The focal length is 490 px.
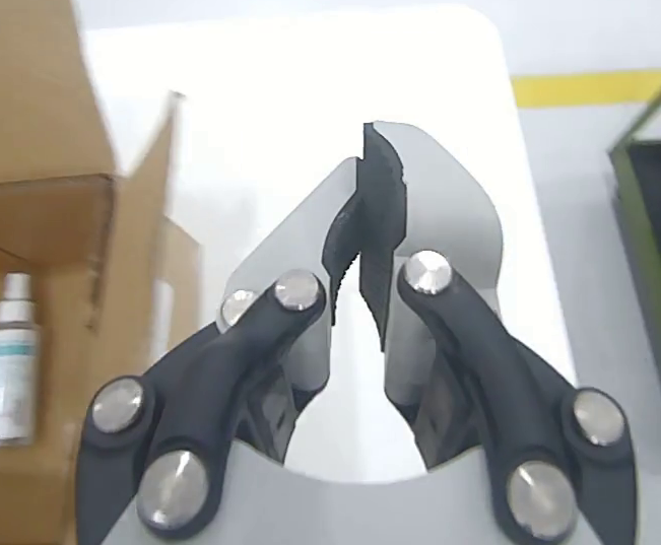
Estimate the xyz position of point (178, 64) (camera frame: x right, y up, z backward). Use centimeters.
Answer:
(-19.0, 24.8, -56.1)

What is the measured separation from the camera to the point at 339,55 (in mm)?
546

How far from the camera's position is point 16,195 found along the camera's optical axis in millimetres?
324

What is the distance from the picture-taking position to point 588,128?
1.17 m

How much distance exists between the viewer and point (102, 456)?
0.08 meters

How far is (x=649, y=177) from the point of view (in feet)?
3.14

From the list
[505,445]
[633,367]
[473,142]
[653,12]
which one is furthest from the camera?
[653,12]

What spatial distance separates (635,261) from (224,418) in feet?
3.94

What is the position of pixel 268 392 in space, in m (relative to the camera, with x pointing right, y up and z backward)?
(-0.011, -0.020, -0.090)

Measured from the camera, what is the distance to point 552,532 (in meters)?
0.06

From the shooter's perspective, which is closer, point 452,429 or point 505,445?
point 505,445

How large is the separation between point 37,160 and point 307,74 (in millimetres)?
321

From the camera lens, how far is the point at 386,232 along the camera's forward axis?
0.369 feet

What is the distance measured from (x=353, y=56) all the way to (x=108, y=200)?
34.7 centimetres

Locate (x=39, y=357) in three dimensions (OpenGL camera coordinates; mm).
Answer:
(-256, -73, -462)

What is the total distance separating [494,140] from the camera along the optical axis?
0.49 metres

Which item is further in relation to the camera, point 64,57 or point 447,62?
point 447,62

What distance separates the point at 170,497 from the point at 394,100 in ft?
1.69

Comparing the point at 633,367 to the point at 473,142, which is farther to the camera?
the point at 633,367

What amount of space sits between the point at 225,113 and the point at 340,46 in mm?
161

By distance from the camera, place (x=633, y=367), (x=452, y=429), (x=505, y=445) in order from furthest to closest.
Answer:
(x=633, y=367) → (x=452, y=429) → (x=505, y=445)

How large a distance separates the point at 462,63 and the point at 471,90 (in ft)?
0.14

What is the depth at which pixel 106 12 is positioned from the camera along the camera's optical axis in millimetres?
1397
